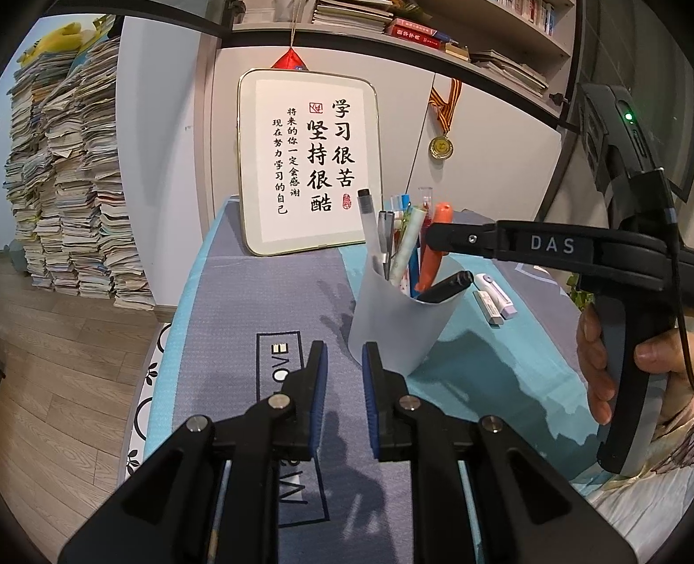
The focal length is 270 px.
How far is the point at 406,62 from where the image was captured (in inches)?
18.88

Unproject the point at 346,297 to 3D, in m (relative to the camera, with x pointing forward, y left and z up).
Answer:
(0.284, 0.000, -0.016)

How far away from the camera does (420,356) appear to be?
7.75 inches

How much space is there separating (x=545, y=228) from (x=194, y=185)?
26.14 inches

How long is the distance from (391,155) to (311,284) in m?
0.49

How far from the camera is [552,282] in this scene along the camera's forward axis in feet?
1.29

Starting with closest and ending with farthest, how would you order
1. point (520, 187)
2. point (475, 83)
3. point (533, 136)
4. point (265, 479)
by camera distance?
1. point (265, 479)
2. point (475, 83)
3. point (533, 136)
4. point (520, 187)

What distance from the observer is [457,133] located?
0.59m

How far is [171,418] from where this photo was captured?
0.15 metres

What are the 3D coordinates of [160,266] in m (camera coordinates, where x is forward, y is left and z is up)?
(0.664, 0.554, 0.044)

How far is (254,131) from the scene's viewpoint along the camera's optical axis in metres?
0.27

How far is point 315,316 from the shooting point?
0.26m

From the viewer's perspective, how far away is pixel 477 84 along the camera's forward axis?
1.708 feet

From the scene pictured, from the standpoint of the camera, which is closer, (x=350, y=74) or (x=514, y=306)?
(x=514, y=306)

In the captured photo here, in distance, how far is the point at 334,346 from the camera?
0.762 ft

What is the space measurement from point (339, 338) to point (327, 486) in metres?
0.13

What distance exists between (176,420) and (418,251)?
216mm

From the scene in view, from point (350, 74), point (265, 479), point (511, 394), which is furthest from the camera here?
point (350, 74)

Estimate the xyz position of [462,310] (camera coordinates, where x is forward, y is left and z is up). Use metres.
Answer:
(0.297, -0.135, -0.033)

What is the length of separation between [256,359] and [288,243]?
0.520ft

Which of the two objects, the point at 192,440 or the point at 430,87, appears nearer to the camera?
the point at 192,440

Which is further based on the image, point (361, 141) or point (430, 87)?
point (430, 87)

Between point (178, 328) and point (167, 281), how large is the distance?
632 mm
